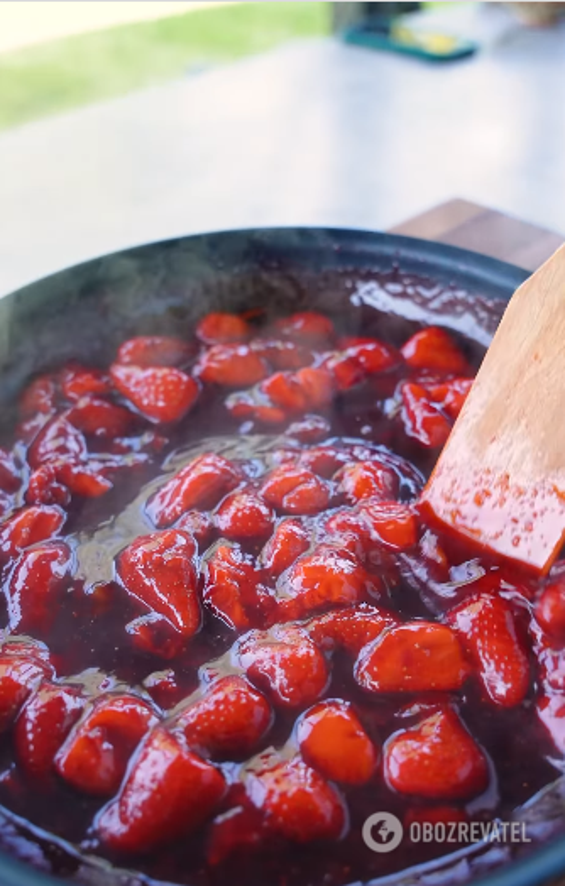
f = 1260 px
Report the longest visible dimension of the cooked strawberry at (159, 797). 1.2 inches end to end.
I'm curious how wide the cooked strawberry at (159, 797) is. Best guess: 0.8 inches.
